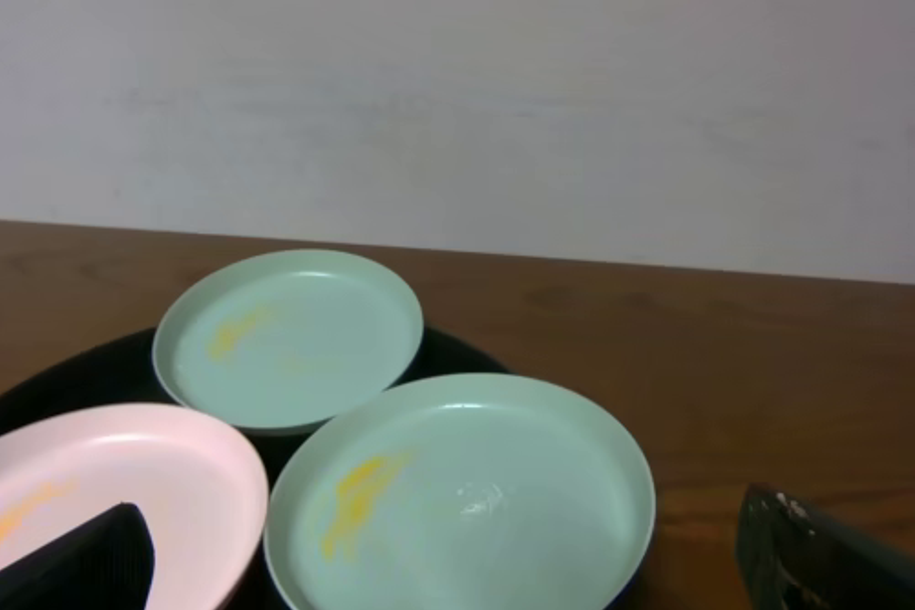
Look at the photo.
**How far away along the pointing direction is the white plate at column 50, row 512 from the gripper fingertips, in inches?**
6.4

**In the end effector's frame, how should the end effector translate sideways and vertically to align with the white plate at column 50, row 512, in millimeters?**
left by 195 / down by 143

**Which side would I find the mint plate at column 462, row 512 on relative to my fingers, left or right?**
right

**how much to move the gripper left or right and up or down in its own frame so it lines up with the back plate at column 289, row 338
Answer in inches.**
left by 3.9 / down by 4.4

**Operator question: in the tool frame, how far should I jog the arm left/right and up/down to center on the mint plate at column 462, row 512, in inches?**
right by 0.7 / down by 5.5

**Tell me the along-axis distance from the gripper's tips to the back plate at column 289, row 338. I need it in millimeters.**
310

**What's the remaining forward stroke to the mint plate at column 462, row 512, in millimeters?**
163

